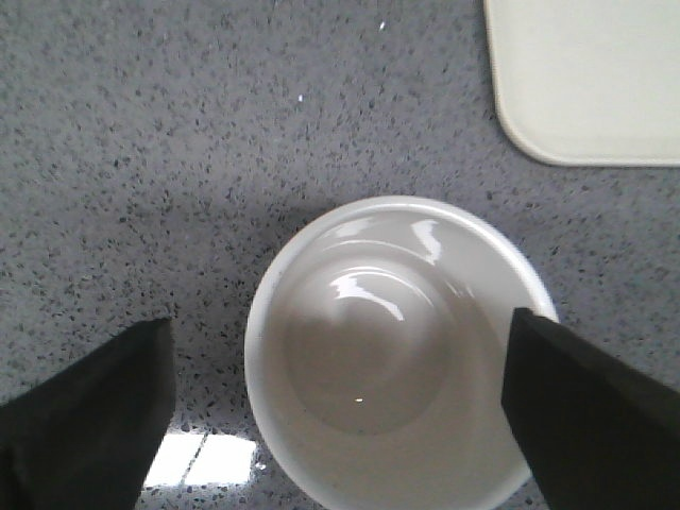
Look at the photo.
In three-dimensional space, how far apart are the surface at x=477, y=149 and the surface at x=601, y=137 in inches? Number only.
2.6
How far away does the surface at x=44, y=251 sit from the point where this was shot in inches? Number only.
9.1
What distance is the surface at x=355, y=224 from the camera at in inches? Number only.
6.8
